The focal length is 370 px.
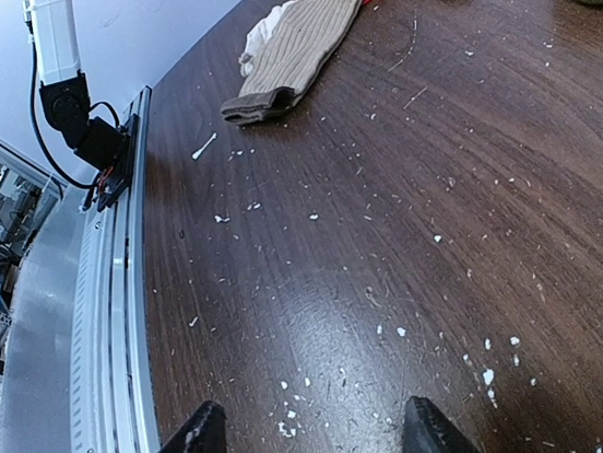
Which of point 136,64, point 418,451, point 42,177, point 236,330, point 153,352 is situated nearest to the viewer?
point 418,451

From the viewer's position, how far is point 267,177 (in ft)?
0.797

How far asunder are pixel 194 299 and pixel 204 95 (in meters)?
0.259

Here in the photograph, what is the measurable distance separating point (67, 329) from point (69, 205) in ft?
1.096

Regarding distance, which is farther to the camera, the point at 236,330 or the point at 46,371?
the point at 46,371

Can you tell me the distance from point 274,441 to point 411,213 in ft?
0.397

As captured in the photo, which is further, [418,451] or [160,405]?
[160,405]

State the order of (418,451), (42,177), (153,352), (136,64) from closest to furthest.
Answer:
1. (418,451)
2. (153,352)
3. (136,64)
4. (42,177)

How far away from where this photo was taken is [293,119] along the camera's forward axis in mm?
256

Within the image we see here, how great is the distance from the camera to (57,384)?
0.316 meters

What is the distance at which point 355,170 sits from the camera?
0.197 meters

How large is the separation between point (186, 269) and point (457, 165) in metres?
0.188

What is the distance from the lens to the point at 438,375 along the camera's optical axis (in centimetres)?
12.3

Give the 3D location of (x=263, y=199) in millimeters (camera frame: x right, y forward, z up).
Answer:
(-24, 234, 17)

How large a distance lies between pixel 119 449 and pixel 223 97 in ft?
1.067

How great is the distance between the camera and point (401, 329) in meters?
0.141

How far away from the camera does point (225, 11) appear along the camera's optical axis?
572mm

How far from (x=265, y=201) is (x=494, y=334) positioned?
0.156 meters

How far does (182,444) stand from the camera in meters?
0.069

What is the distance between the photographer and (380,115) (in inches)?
8.02

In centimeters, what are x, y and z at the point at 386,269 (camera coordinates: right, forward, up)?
(3.7, 15.8, -1.9)

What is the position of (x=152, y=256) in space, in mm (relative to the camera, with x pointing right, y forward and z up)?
(-125, 295, -25)
